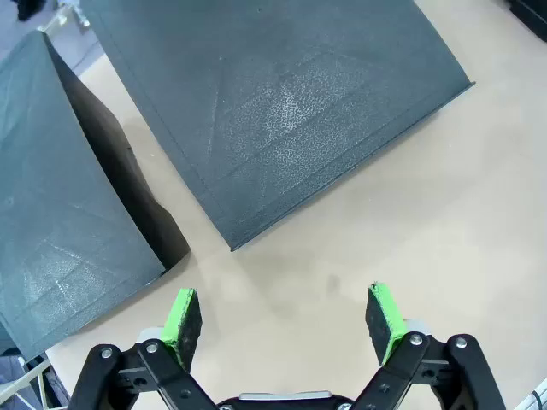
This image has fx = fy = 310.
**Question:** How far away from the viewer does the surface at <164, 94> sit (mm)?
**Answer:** 187 millimetres.

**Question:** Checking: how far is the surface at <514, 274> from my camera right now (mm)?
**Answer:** 215 millimetres.

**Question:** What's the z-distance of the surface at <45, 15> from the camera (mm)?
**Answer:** 1659 millimetres.

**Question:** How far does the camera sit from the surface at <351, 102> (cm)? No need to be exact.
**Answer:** 19 centimetres.

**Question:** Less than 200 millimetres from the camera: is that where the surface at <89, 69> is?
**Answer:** No.

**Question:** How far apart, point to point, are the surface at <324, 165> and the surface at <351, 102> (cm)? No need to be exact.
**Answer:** 5 centimetres.

